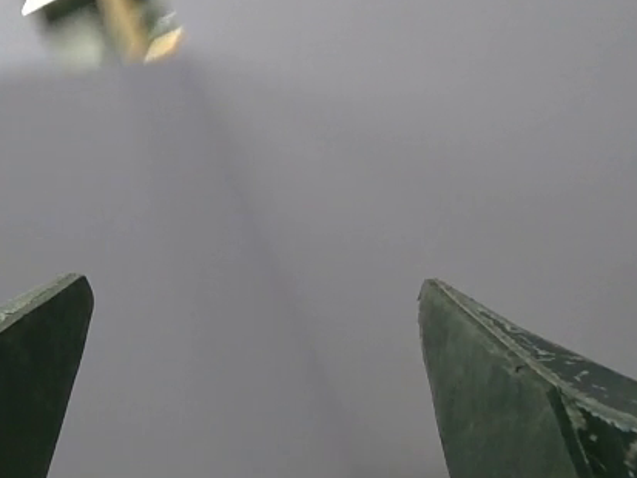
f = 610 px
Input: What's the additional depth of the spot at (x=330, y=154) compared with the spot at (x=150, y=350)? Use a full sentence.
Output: The spot at (x=330, y=154) is farther from the camera than the spot at (x=150, y=350) by 9.6 inches.
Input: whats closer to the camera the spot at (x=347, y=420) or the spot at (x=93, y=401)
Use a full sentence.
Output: In the depth comparison of the spot at (x=347, y=420) and the spot at (x=93, y=401), the closer one is the spot at (x=93, y=401).
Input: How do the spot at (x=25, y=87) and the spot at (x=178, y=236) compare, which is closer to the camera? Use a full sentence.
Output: Of the spot at (x=25, y=87) and the spot at (x=178, y=236), the shallower in depth is the spot at (x=25, y=87).
